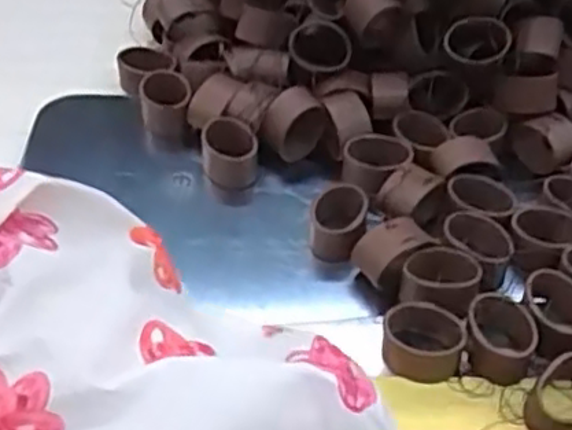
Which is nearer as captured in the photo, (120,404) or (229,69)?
(120,404)

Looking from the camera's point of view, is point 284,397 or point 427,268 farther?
point 427,268

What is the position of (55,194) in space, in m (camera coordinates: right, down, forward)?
(-0.074, -0.007, 0.271)

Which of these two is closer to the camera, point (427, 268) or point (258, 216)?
point (427, 268)

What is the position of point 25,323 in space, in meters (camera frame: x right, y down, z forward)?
(-0.072, 0.030, 0.235)

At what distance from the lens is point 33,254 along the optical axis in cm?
25.4

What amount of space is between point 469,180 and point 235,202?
10.8cm

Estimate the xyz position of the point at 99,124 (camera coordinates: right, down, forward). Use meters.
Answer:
(-0.093, -0.045, 0.421)

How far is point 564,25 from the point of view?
1.317 feet

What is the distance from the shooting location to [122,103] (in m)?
0.436

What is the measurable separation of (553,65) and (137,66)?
8.29 inches

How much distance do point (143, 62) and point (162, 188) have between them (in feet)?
0.286

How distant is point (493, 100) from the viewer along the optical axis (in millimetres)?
407

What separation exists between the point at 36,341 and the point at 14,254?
0.105 feet

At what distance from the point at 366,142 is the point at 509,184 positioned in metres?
0.069

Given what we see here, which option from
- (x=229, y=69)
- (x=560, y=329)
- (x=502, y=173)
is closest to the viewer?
(x=560, y=329)

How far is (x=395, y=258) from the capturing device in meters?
0.341

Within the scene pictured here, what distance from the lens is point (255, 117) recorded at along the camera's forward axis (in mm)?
397

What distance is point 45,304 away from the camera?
24.1cm

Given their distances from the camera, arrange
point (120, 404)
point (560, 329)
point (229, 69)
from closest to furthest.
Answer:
point (120, 404)
point (560, 329)
point (229, 69)

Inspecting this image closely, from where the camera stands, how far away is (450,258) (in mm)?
334

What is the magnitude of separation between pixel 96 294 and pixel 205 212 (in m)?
0.130

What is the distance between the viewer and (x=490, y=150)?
37.9 centimetres
